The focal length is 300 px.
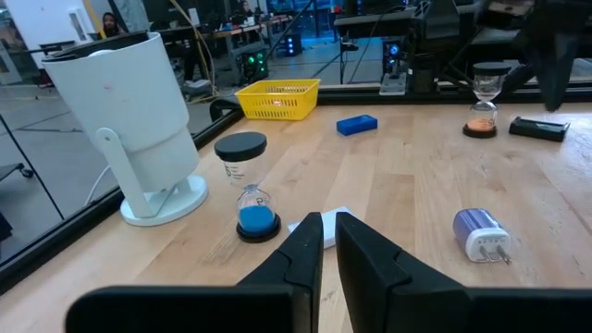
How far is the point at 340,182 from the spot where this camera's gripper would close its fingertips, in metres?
0.26

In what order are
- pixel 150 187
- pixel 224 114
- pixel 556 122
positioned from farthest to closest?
pixel 224 114
pixel 556 122
pixel 150 187

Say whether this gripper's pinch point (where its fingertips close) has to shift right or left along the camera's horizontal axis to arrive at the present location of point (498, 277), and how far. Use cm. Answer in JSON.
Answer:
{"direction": "right", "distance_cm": 14.0}

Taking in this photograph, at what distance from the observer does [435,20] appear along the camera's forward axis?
51.1 cm

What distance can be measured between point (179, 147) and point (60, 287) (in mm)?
165

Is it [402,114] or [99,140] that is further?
[402,114]

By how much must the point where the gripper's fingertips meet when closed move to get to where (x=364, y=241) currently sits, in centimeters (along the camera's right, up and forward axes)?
(0.8, 0.0, -3.0)

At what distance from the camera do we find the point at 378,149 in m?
0.43

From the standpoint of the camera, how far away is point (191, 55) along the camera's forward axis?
368.8 centimetres

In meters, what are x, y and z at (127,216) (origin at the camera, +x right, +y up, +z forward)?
(-0.192, -0.053, 0.334)

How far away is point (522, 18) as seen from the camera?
0.871 feet

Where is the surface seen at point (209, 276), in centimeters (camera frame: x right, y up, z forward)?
(-7.6, -9.1, 25.7)

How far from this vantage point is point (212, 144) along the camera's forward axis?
1.709ft

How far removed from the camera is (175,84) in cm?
31.2

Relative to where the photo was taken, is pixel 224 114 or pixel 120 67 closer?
pixel 120 67

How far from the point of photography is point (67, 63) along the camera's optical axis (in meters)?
0.24

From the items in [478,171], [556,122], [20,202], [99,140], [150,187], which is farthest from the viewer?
[20,202]

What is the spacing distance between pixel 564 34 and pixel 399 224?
199mm

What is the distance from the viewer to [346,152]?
0.44m

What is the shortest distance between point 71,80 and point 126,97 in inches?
1.67

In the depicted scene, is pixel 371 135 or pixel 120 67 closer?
pixel 120 67

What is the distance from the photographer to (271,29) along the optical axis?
417.9cm

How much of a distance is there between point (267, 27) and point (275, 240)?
4305 millimetres

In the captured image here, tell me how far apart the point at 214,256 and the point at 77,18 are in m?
5.56

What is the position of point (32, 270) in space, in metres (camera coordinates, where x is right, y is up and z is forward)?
(-0.254, -0.096, 0.285)

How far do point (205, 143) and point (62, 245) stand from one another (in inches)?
10.39

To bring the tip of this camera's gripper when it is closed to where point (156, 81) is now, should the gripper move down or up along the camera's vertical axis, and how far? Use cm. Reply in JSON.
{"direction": "up", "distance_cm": 10.2}
